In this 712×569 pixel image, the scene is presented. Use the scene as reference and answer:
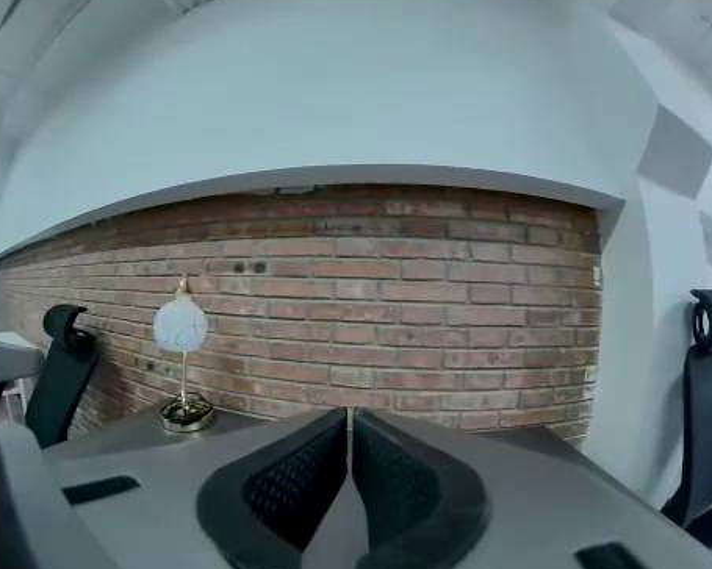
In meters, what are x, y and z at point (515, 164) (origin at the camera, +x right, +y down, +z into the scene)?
(0.382, -0.291, 0.478)

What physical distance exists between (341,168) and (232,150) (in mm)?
309

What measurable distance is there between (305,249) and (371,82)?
0.497 metres

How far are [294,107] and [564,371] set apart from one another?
3.496ft

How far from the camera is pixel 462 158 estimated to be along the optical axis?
49.0 cm

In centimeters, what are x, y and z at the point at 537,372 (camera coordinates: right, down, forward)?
(51.9, 24.5, 55.3)

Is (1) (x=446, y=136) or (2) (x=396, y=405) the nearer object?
(1) (x=446, y=136)

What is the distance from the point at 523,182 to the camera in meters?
0.502

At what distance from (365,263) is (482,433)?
1.881 ft

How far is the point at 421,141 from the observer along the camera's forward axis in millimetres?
502

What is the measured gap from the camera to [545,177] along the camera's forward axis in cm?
46.9

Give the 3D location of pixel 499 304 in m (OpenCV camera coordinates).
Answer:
(0.390, 0.050, 0.584)

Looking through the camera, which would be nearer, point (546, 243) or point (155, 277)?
point (546, 243)

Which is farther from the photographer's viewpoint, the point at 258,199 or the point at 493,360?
the point at 258,199

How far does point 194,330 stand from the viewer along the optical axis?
47.6cm

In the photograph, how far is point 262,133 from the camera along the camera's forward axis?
1.789ft

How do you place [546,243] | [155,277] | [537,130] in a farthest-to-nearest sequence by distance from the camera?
1. [155,277]
2. [546,243]
3. [537,130]

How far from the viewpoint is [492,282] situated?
591 mm

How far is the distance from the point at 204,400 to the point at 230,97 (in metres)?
0.939

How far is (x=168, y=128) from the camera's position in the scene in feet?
1.956

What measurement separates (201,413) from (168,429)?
9.7cm

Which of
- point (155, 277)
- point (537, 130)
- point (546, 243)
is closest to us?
point (537, 130)

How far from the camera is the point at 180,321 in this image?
45.2cm
